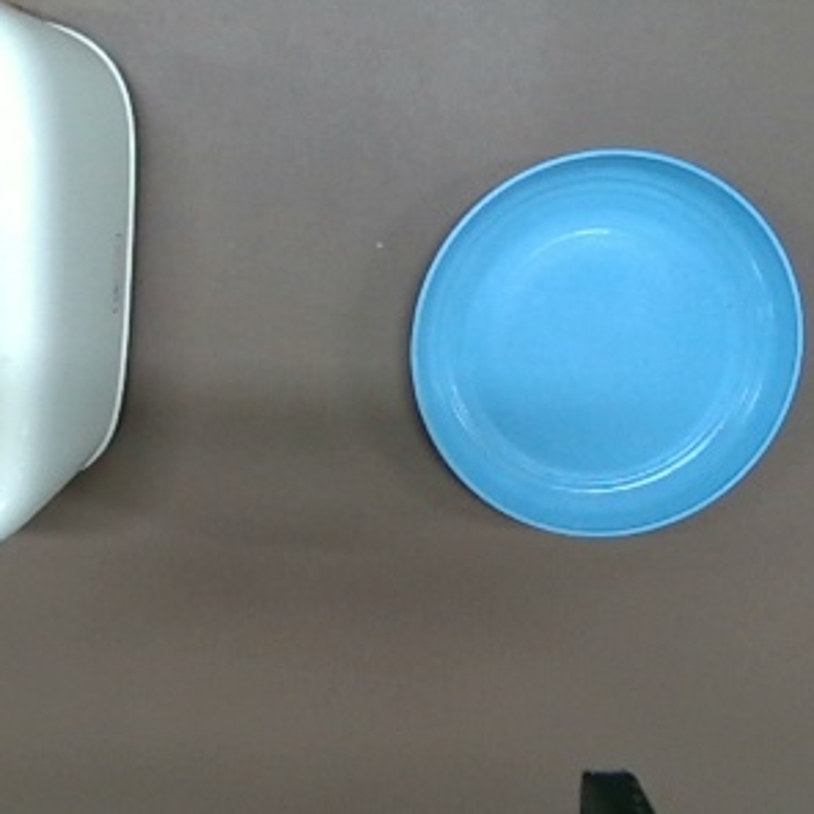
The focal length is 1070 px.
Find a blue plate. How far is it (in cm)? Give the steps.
Location: (611, 317)
Endpoints: (413, 343), (801, 343)
Apparent size = 801 - 413 = 388 px
Physical size ~ 19.7 cm
Distance from the camera = focal length * physical size / apparent size = 1070 * 19.7 / 388 = 54.3 cm
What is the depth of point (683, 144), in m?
0.54
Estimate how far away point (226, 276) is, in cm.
55.7
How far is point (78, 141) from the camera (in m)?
0.44
